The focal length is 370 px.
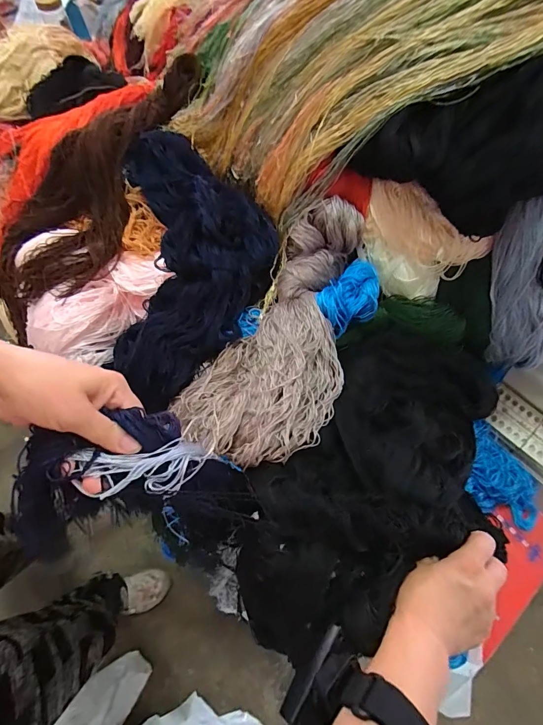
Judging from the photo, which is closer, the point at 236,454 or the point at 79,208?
the point at 236,454

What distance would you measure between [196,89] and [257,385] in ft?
1.46

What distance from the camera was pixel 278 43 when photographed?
412 millimetres

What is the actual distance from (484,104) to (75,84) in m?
0.61

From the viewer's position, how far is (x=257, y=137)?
0.45 meters

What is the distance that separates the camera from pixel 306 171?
400 mm

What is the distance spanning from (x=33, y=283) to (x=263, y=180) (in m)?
0.33

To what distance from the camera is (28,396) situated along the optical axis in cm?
23.7

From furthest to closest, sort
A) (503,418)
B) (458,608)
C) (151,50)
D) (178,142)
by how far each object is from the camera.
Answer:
1. (151,50)
2. (503,418)
3. (178,142)
4. (458,608)

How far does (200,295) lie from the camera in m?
0.43

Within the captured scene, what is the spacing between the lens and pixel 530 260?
357mm

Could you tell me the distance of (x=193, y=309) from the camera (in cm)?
42.8

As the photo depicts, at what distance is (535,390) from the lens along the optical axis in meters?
0.54

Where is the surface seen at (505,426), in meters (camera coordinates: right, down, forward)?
(0.358, 0.098, 0.558)

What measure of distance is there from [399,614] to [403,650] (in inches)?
0.97

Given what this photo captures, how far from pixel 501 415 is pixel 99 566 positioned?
1004mm

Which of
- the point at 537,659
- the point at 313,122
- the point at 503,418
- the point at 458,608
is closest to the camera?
the point at 458,608

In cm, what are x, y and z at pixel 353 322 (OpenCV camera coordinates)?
(9.4, -4.6, 41.6)

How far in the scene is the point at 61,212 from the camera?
1.706 ft

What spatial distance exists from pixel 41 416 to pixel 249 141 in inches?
15.86

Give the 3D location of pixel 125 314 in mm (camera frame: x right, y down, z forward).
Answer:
(-215, -71, 539)

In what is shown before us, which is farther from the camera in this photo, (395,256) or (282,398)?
(395,256)
